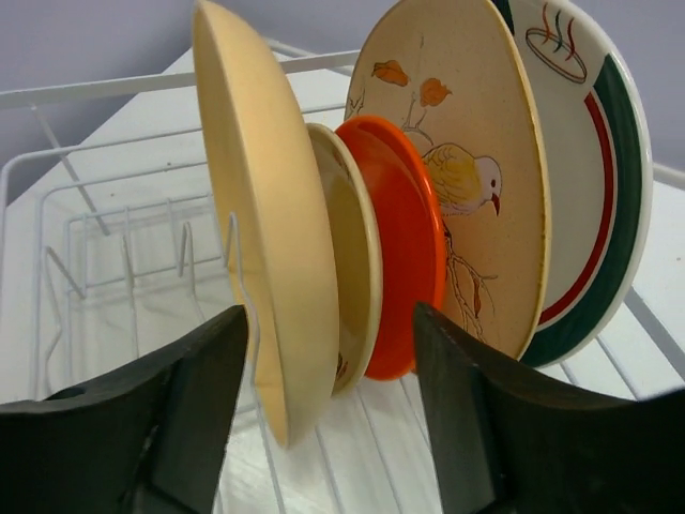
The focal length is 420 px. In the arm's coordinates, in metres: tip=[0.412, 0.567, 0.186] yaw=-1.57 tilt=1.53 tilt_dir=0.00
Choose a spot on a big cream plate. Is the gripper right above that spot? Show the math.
Big cream plate: pixel (258, 214)
Going straight down, the gripper lands at: (329, 314)
Gap right in the image ≈ -0.020 m
Gap up in the image ≈ 0.004 m
Image right, in the arm's axes = (cos(yaw), sin(yaw)) = (cos(-1.57), sin(-1.57)) = (0.001, -1.000)
Image up, in the arm's axes = (-sin(yaw), cos(yaw)) = (1.000, 0.001)
Move = gap right × image right + gap up × image up = -0.020 × (0.001, -1.000) + 0.004 × (1.000, 0.001) = (0.004, 0.020) m
New position = tip + move = (0.412, 0.567) + (0.004, 0.020) = (0.416, 0.587) m
Length of the move = √(0.004² + 0.020²) = 0.02040 m
Lined up (within 0.02 m)? 0.02040 ≥ 0.02, so no
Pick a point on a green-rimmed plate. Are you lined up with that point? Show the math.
Green-rimmed plate: pixel (599, 140)
Going straight down, the gripper lands at: (329, 314)
Gap right in the image ≈ 0.107 m
Gap up in the image ≈ 0.064 m
Image right, in the arm's axes = (cos(yaw), sin(yaw)) = (cos(-1.57), sin(-1.57)) = (0.001, -1.000)
Image up, in the arm's axes = (-sin(yaw), cos(yaw)) = (1.000, 0.001)
Move = gap right × image right + gap up × image up = 0.107 × (0.001, -1.000) + 0.064 × (1.000, 0.001) = (0.064, -0.107) m
New position = tip + move = (0.412, 0.567) + (0.064, -0.107) = (0.476, 0.460) m
Length of the move = √(0.064² + (-0.107)²) = 0.125 m
Lined up (within 0.02 m)? 0.125 ≥ 0.02, so no
